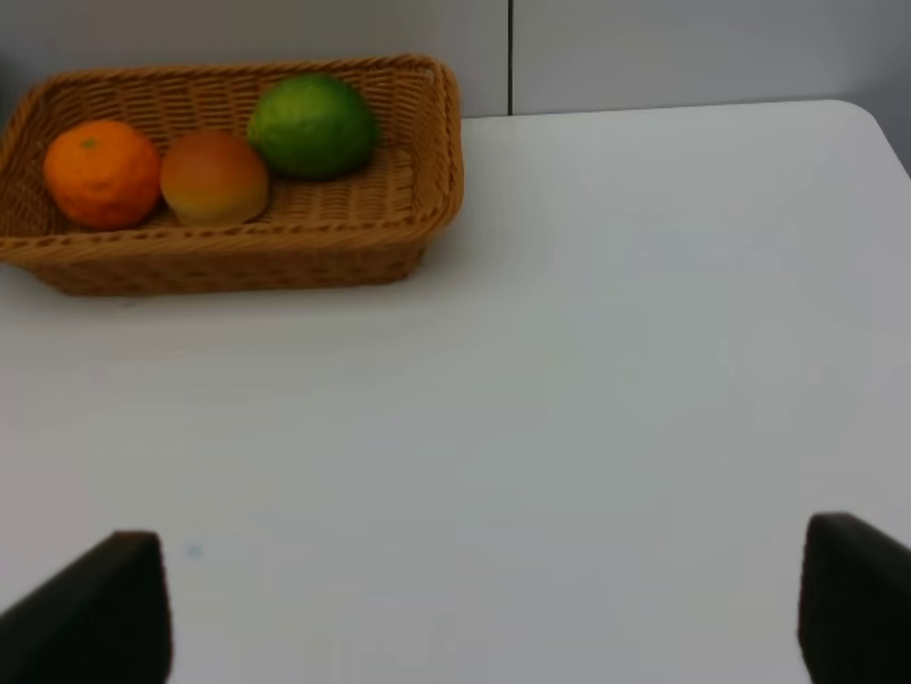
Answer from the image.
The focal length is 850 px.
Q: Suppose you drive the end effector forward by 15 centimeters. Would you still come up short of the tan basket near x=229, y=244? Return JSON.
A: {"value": true}
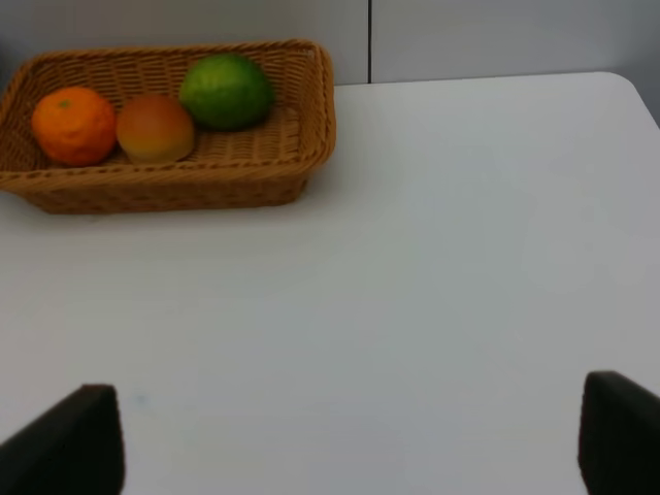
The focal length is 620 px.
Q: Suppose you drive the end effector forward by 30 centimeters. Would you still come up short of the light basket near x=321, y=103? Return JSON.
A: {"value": true}
